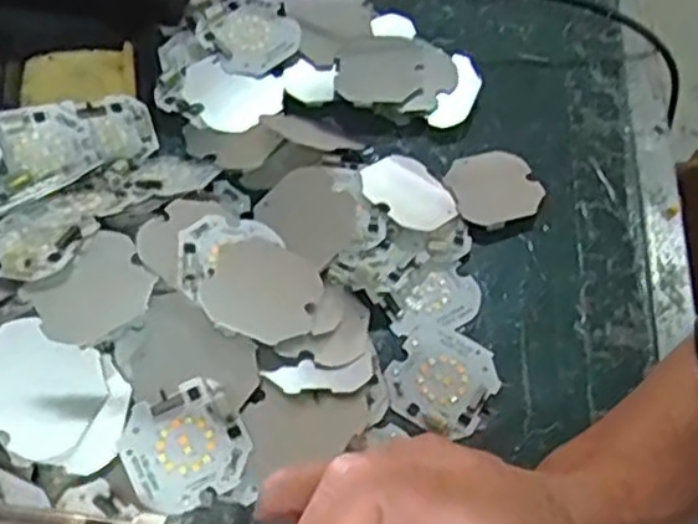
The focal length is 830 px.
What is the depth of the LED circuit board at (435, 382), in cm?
37.0
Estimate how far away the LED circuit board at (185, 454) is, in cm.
33.2
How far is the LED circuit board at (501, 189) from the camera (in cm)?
42.2
